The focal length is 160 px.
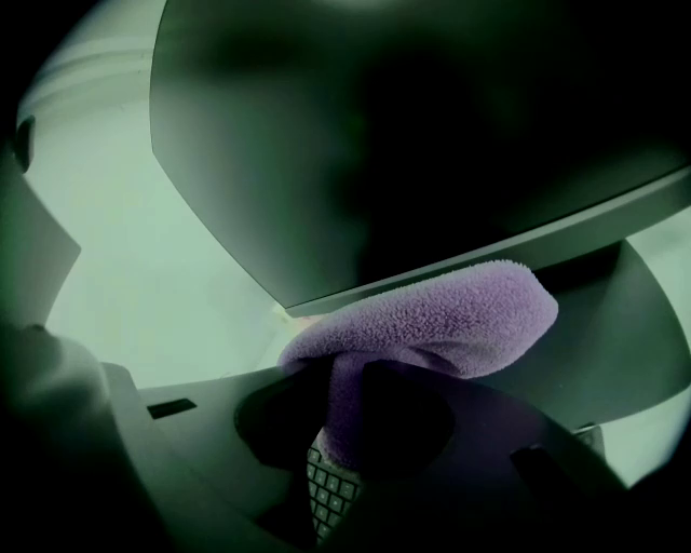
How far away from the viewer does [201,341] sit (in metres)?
0.434

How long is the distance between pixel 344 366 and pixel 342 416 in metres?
0.031

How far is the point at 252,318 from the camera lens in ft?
1.980

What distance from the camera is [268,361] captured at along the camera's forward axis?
49.4 centimetres

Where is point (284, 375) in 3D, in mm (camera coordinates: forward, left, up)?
(70, 30, -49)

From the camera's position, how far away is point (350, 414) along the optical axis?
0.258 feet

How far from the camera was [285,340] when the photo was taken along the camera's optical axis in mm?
508

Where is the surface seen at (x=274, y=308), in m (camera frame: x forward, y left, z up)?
(0.693, 0.322, -0.147)

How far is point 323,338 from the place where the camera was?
90 millimetres

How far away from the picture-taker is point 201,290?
499 mm

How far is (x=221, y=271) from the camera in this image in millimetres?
583

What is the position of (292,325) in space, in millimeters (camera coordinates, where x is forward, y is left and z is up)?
(571, 200, -185)

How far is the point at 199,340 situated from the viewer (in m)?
0.430

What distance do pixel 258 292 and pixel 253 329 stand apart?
16.8 cm

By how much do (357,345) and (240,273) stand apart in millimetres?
727

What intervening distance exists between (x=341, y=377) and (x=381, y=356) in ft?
0.086

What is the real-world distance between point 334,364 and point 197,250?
30.23 inches
